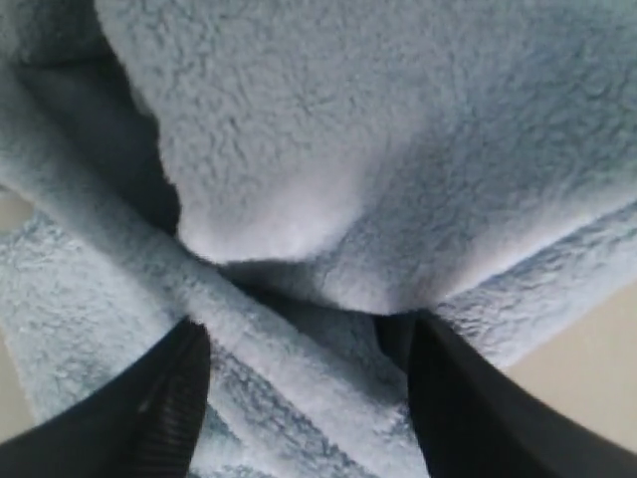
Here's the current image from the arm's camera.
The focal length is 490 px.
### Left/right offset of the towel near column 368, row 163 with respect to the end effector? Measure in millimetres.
right by 11

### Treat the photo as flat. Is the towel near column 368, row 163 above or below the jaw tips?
above

